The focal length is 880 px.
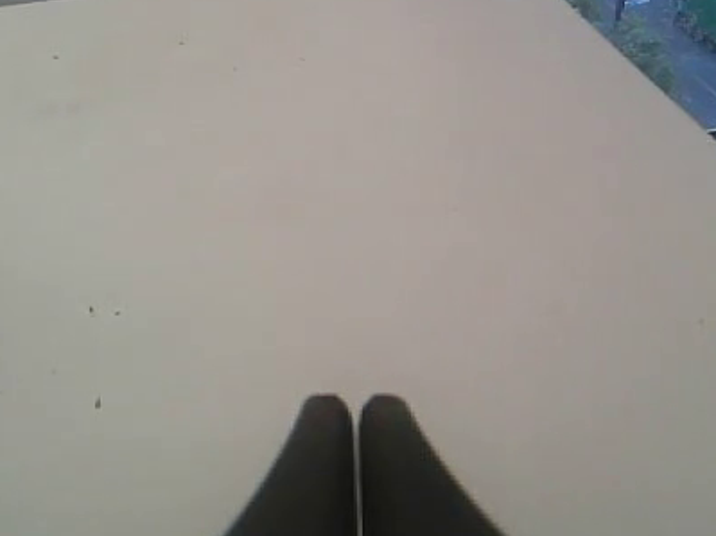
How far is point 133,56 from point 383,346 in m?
0.345

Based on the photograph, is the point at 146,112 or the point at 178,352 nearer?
the point at 178,352

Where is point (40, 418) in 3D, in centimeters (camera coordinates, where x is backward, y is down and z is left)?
(-35.5, 6.1, 12.8)

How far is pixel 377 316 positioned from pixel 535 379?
0.076m

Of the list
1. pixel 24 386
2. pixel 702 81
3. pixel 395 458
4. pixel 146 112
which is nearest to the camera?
pixel 395 458

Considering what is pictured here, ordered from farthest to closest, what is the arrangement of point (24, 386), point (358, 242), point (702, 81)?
point (702, 81), point (358, 242), point (24, 386)

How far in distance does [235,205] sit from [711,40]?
1.691m

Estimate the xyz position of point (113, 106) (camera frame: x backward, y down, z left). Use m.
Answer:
(-0.562, -0.104, 0.156)

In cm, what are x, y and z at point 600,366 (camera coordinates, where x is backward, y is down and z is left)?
(-37.3, 4.1, -10.1)

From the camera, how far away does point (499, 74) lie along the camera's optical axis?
1.931 ft

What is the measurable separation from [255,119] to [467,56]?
0.163 metres

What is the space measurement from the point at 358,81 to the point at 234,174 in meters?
0.132

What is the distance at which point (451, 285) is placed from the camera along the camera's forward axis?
0.416m

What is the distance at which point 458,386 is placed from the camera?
1.197 feet

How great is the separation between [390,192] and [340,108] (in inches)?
3.95

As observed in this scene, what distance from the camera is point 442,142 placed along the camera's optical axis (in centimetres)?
51.9

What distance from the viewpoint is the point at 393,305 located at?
40.5 centimetres

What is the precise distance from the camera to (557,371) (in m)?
0.372

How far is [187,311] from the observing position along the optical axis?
0.405 m

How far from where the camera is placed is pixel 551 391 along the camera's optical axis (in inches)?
14.28

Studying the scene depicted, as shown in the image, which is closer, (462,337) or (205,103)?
(462,337)

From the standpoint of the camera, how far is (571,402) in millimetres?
358

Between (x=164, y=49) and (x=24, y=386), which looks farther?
(x=164, y=49)
